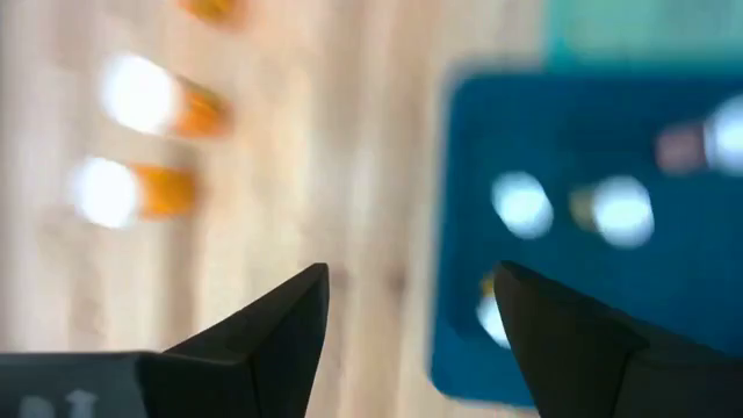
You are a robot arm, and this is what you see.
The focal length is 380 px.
L/R of the white cap located at (141, 91) w.r.t. gripper	left
end effector lateral offset to the blue tray located at (565, 127) (cm)	11.4 to the right
the blue tray located at (565, 127) approach-axis distance ahead of gripper (cm)	15.3
